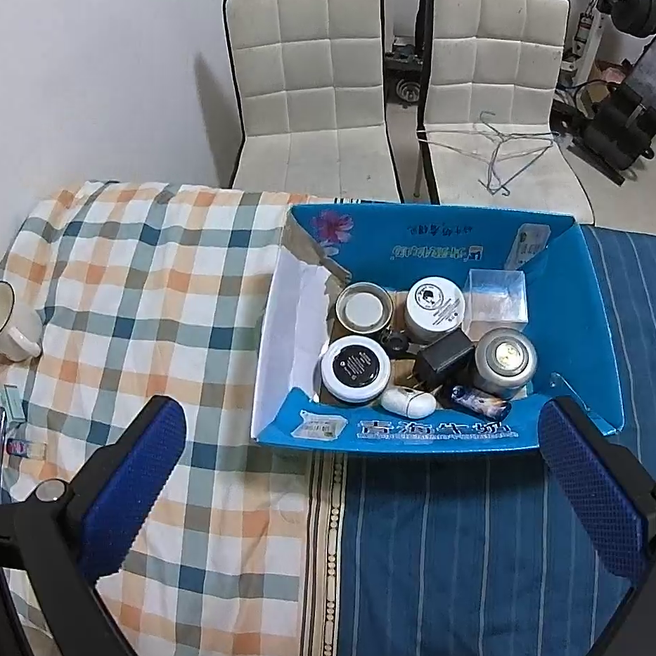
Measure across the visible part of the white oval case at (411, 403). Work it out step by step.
True size ~ 5.9 cm
Endpoints: (380, 396), (436, 410)
Size in pixels = sqrt((436 - 380)**2 + (410 - 396)**2) = 58 px
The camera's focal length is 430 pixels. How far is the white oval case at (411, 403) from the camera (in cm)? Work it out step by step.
Depth = focal length * true size / size in pixels = 430 * 5.9 / 58 = 43.7 cm
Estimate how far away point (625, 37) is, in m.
1.76
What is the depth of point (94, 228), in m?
0.57
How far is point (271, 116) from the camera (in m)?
1.12
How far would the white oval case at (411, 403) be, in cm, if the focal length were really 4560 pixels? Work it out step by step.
Depth = focal length * true size / size in pixels = 4560 * 5.9 / 58 = 463.9 cm
